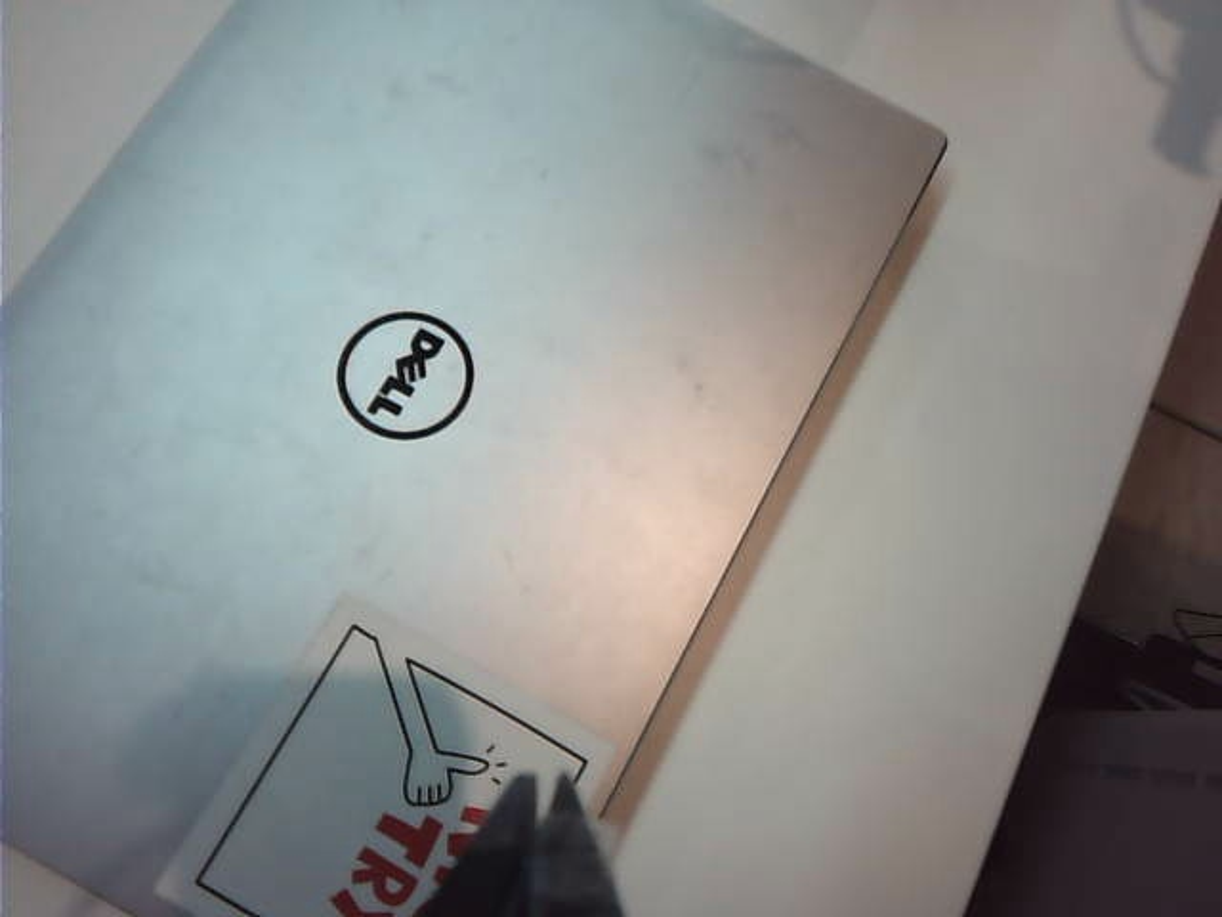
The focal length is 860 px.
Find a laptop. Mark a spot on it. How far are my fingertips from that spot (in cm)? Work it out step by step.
Where the fingertips would meet: pixel (542, 808), depth ≈ 9.5 cm
Laptop: pixel (478, 342), depth ≈ 26.6 cm
Ahead = object depth − fingertip depth = 26.6 − 9.5 = 17.1 cm
Right of the fingertips ≈ -3.6 cm
Down from the fingertips ≈ -7.4 cm
Straight-line distance = √(ahead² + right² + down²) = √(17.1² + (-3.6)² + (-7.4)²) = 19.0 cm
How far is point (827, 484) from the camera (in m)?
0.29
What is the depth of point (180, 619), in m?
0.24
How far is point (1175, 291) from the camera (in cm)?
31.0
